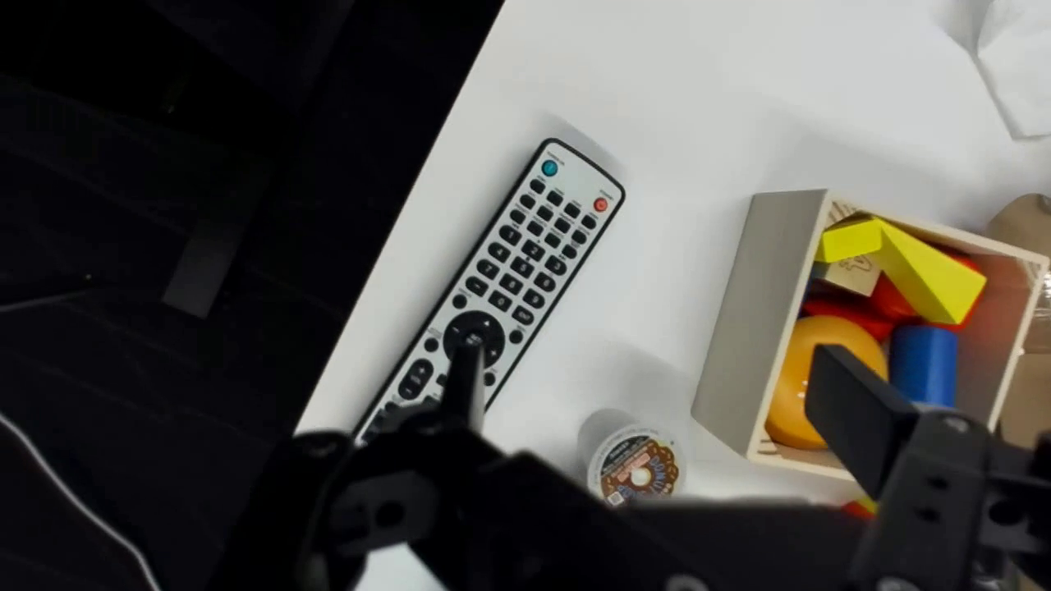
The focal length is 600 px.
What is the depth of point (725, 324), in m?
0.340
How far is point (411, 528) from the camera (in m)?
0.116
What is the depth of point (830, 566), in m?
0.083
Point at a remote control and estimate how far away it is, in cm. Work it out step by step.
Location: (563, 202)
Endpoints: (448, 286), (532, 341)
Size in the image = √((532 - 448)² + (341 - 286)²) = 100 px
Real size ≈ 5.1 cm
Depth = focal length · real size / size in the image = 600 · 5.1 / 100 = 30.6 cm
